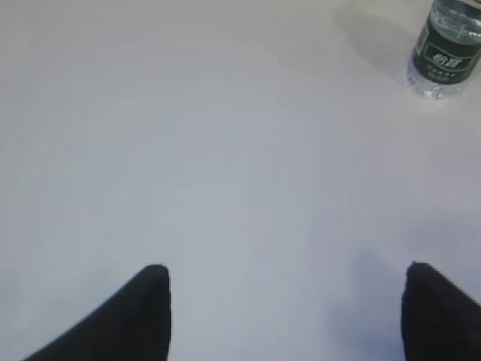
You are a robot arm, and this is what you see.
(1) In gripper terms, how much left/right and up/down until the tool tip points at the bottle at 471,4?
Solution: right 14.9 cm and up 5.9 cm
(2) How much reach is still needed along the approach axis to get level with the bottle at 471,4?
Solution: about 30.6 cm
